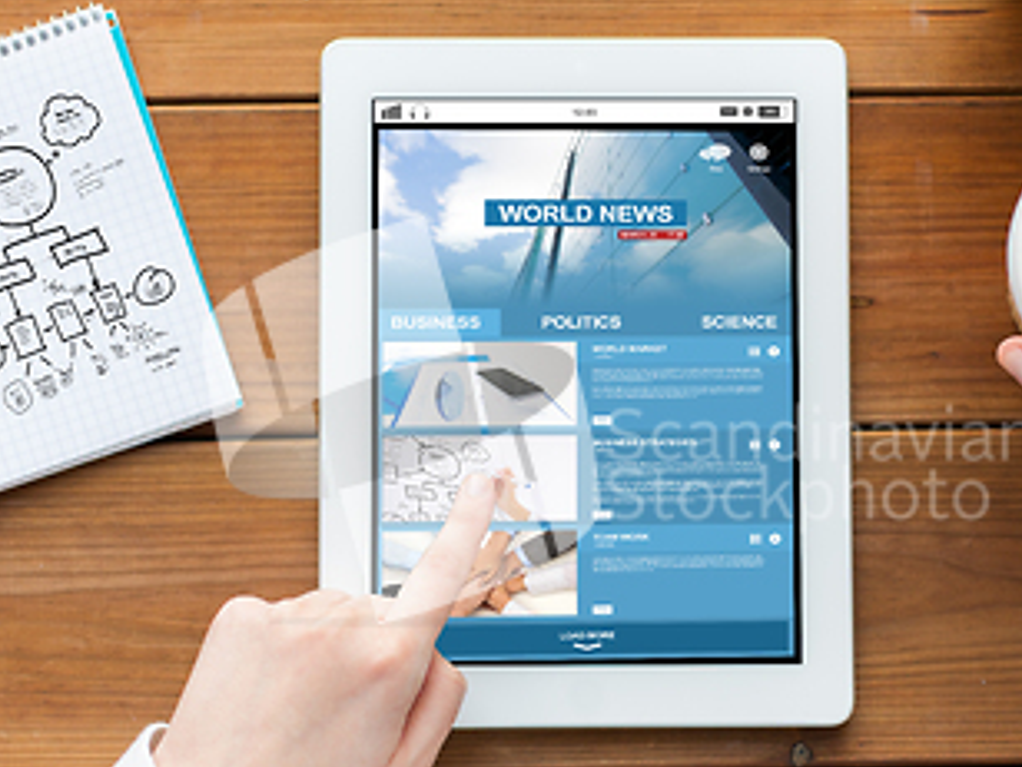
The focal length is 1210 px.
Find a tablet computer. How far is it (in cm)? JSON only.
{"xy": [598, 366], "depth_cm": 42.3}
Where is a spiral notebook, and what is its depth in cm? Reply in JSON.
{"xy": [31, 254], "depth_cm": 43.0}
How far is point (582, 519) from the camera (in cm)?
42.2
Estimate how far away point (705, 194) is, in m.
0.425
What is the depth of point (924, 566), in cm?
43.9
